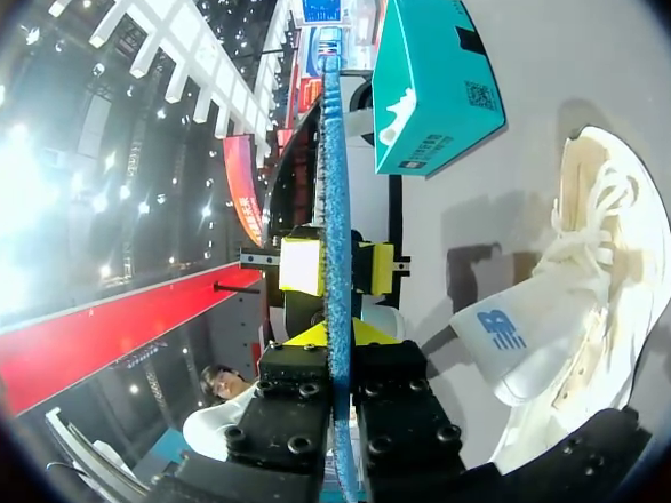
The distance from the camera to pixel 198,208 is five hundred thirty-three centimetres.
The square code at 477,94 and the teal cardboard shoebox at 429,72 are seven centimetres apart.
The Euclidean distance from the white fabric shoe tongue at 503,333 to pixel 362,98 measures two hundred ninety-eight centimetres.
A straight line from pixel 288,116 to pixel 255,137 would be one hundred thirteen centimetres long.
